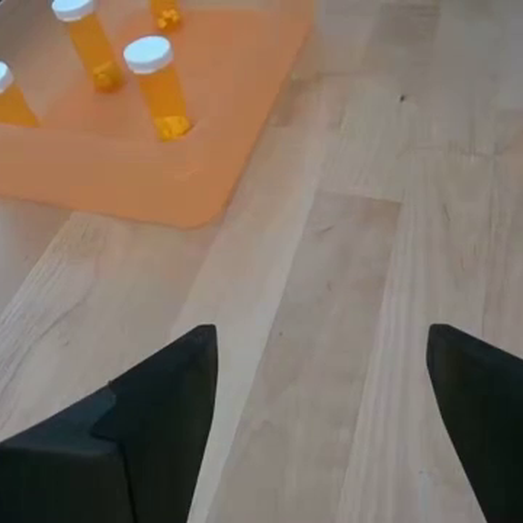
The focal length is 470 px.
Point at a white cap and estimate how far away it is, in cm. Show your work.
Location: (148, 53)
Endpoints: (127, 65), (168, 44)
Size in the image = sqrt((168 - 127)^2 + (65 - 44)^2) = 46 px
Real size ≈ 2.6 cm
Depth = focal length * real size / size in the image = 470 * 2.6 / 46 = 26.6 cm
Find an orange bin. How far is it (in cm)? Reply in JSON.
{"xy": [93, 164], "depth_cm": 22.8}
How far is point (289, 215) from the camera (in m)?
0.260
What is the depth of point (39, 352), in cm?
22.6
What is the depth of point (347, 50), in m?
0.346
